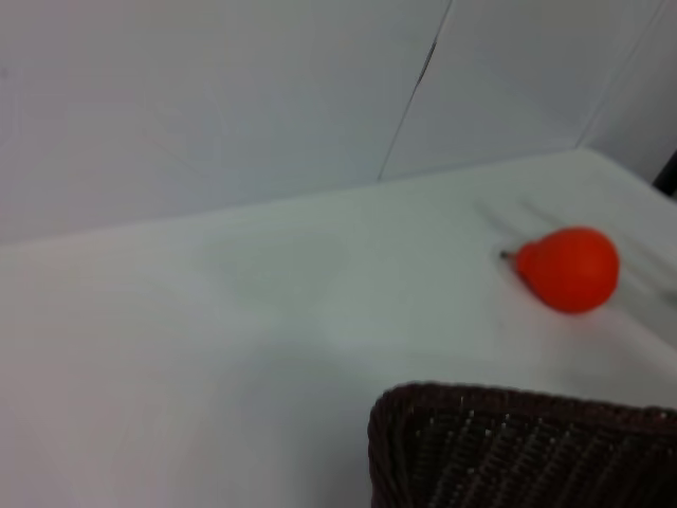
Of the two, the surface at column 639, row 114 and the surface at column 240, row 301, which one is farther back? surface at column 639, row 114
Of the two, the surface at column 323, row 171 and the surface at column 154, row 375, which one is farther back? surface at column 323, row 171
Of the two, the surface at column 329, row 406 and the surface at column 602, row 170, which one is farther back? surface at column 602, row 170
